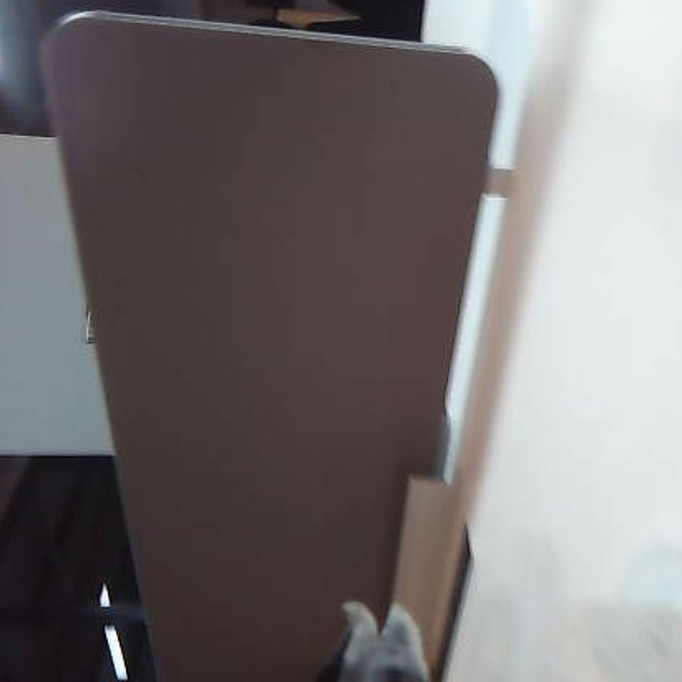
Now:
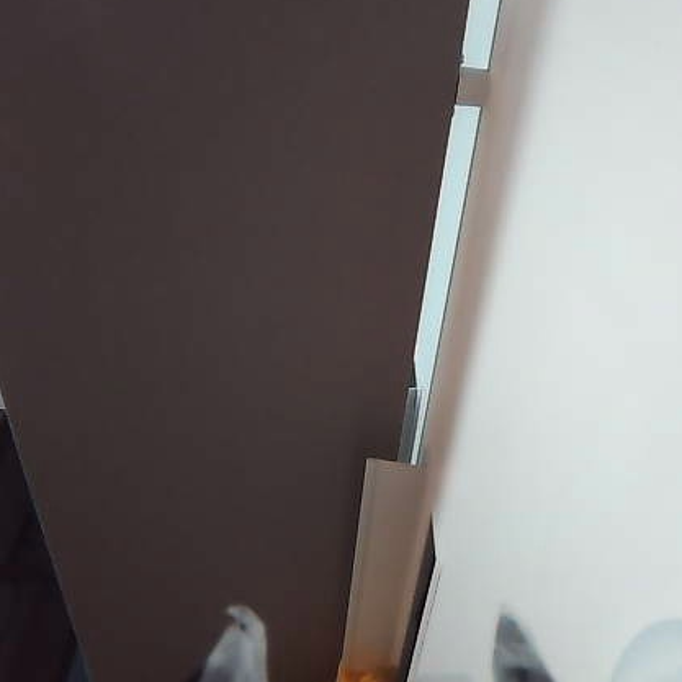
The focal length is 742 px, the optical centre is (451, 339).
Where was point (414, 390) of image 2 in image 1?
[448, 424]
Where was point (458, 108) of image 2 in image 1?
[488, 199]
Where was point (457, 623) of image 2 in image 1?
[494, 606]
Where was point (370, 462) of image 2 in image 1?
[411, 479]
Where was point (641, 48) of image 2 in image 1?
[621, 184]
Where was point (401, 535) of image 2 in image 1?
[439, 544]
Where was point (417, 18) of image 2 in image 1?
[454, 133]
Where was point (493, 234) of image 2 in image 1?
[516, 294]
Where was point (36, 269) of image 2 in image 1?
[152, 328]
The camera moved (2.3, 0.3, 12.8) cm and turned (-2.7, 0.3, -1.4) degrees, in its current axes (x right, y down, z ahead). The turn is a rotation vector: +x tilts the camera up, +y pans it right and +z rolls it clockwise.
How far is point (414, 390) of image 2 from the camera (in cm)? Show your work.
In image 1: (448, 424)
Lens distortion: small
With the camera's turn undone = (448, 424) rotated by (2.7, -0.3, 1.4) degrees = (442, 389)
Disparity in x = 442 - 414 = 28 px
Pixels from centre = 442 - 451 = -9 px
Depth = (focal length * move right - pixels from centre * move ahead) / disparity = (742 * 2.3 - (-9) * 12.8) / 28 = (1706.6 - (-115.2)) / 28 = 1821.8 / 28 = 65.1 cm
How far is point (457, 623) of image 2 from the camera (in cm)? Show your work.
In image 1: (494, 606)
Lens distortion: small
With the camera's turn undone = (494, 606) rotated by (2.7, -0.3, 1.4) degrees = (483, 568)
Disparity in y = 568 - 623 = -55 px
Pixels from centre = 568 - 339 = 229 px
Depth = (focal length * move down - pixels from centre * move ahead) / disparity = (742 * 0.3 - 229 * 12.8) / (-55) = (222.6 - 2931.2) / (-55) = -2708.6 / (-55) = 49.2 cm
